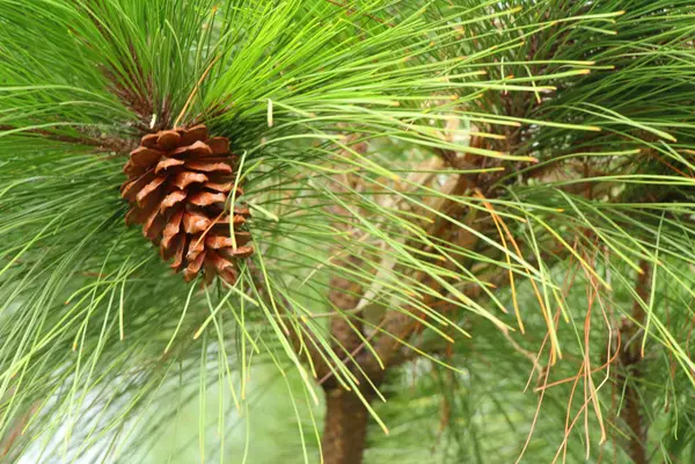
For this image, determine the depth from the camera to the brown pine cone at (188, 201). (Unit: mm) 773 millimeters
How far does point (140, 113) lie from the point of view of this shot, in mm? 797 millimeters
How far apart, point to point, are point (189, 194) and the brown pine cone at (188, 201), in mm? 4 millimeters
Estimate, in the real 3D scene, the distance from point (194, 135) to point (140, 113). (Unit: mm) 42 millimeters
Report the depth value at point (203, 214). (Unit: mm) 770 millimeters
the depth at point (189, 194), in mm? 772 millimeters
